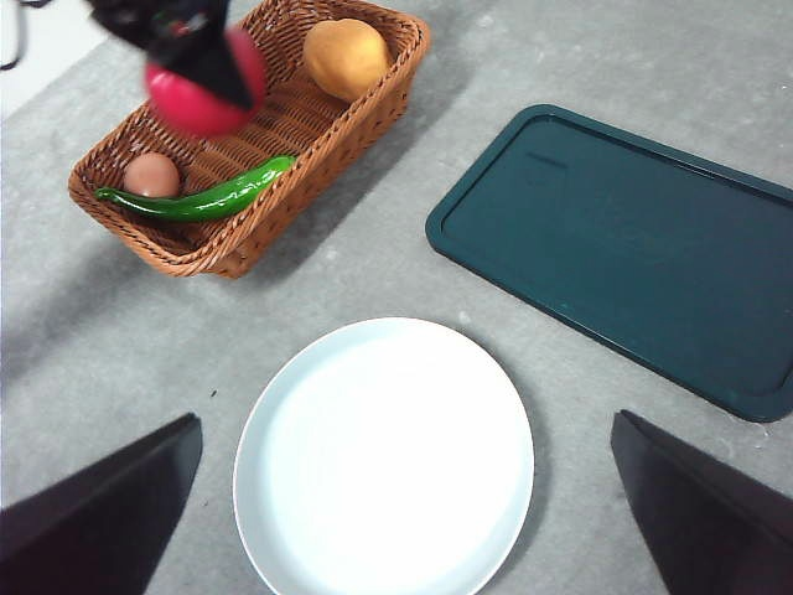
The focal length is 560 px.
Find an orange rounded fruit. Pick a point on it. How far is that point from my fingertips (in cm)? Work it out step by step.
Where the fingertips would meet: pixel (410, 430), depth ~ 12.3 cm
Orange rounded fruit: pixel (345, 56), depth ~ 46.0 cm
Ahead = object depth - fingertip depth = 46.0 - 12.3 = 33.7 cm
Right of the fingertips ~ -5.1 cm
Down from the fingertips ~ -22.6 cm
Straight-line distance = sqrt(ahead**2 + right**2 + down**2) = sqrt(33.7**2 + (-5.1)**2 + (-22.6)**2) = 40.9 cm
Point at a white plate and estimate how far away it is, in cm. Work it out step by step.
Position in the image: (385, 460)
Edge pixels: (236, 456), (533, 456)
Size in pixels = 533 - 236 = 297 px
Physical size ~ 18.4 cm
Depth = focal length * physical size / size in pixels = 560 * 18.4 / 297 = 34.7 cm
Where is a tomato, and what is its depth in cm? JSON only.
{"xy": [200, 93], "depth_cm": 38.2}
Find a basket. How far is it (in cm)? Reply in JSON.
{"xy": [336, 124], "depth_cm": 42.7}
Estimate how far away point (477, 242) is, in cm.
41.7
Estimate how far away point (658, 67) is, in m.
0.469
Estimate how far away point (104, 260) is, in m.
0.499
